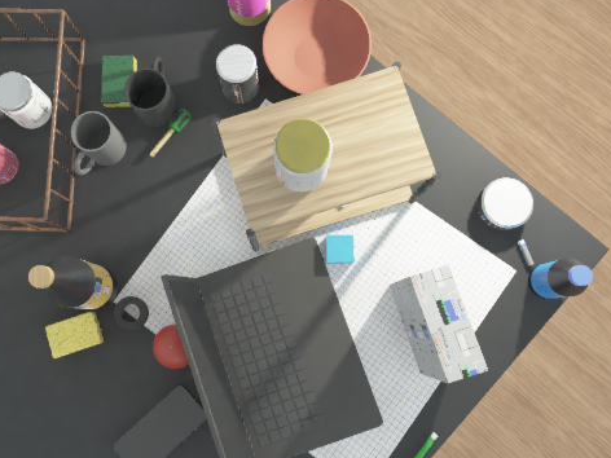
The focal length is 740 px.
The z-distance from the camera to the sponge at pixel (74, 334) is 1.22 metres.
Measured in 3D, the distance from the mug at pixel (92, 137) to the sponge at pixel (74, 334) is 0.35 metres.
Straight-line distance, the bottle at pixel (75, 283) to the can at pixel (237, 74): 0.42 metres.
